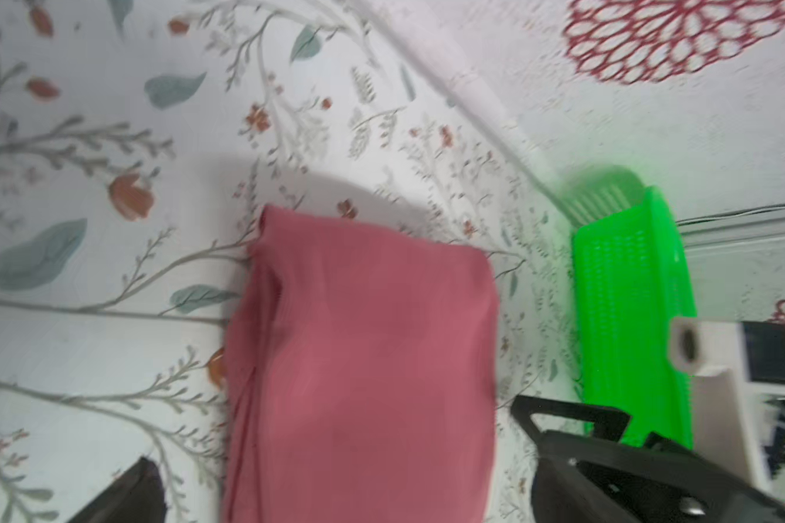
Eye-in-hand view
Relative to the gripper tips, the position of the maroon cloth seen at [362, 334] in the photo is higher.
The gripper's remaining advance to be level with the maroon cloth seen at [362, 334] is 8.4 cm.
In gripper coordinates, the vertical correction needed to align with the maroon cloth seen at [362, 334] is 2.3 cm down.
